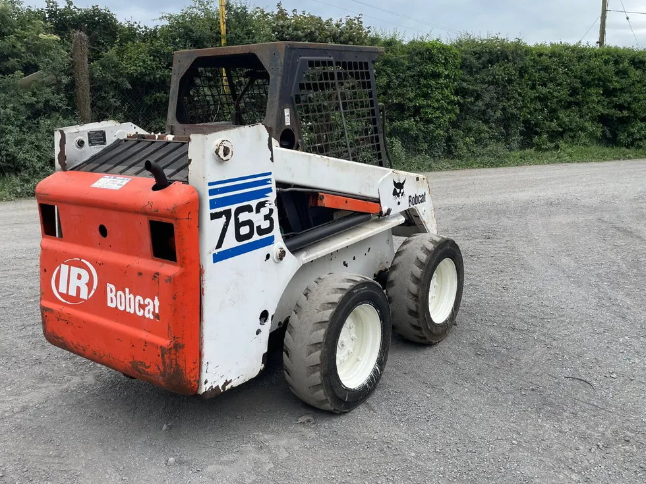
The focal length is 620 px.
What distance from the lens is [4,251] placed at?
6976 mm

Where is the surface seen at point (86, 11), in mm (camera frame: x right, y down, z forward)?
(-4735, -4611, 12204)

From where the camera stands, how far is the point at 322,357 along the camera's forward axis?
3.33m

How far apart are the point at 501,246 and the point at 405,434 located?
176 inches

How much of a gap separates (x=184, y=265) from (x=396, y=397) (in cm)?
168

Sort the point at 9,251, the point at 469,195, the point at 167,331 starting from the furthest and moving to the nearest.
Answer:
1. the point at 469,195
2. the point at 9,251
3. the point at 167,331

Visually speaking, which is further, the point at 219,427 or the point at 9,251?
the point at 9,251

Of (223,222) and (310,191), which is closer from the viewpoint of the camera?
(223,222)

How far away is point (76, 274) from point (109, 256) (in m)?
0.31

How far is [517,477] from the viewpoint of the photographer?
3.05 meters

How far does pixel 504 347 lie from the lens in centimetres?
460

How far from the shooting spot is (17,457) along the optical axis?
3.19 metres

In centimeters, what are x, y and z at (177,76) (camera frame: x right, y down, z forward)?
(-102, -116, 431)

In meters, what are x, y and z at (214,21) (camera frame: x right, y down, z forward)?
(-2.27, -4.62, 12.80)

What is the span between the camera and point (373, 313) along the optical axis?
3780 mm

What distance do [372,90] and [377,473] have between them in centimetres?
273

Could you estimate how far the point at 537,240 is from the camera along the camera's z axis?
776cm

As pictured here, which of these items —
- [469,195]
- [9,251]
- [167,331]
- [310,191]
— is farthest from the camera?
[469,195]

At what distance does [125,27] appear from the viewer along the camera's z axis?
12522 millimetres

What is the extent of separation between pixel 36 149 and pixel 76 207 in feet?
28.5

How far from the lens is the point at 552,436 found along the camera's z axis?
3411mm

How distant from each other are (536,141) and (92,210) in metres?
16.5

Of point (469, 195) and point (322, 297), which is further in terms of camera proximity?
point (469, 195)
